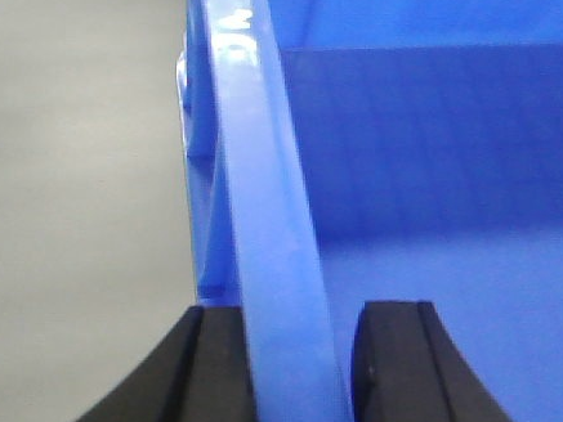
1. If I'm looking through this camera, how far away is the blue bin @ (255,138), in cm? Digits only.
11.0
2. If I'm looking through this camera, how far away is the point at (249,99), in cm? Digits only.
11.4
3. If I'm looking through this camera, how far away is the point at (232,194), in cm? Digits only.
11.2
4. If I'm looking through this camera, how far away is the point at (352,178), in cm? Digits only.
31.9
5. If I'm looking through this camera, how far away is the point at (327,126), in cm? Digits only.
33.1
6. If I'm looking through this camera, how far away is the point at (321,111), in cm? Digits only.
34.0
